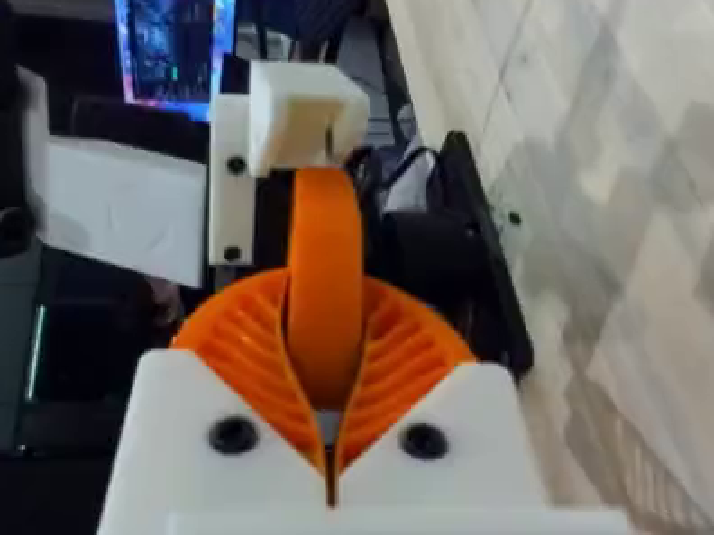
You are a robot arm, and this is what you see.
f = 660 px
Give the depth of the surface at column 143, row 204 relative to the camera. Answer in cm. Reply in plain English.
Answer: It's 30.0 centimetres away.
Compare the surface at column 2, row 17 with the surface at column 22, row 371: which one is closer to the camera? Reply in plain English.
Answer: That would be the surface at column 2, row 17.
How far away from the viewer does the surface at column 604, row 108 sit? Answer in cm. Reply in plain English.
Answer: 36.2 centimetres, roughly.
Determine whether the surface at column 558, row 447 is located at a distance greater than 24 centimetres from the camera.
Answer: Yep.
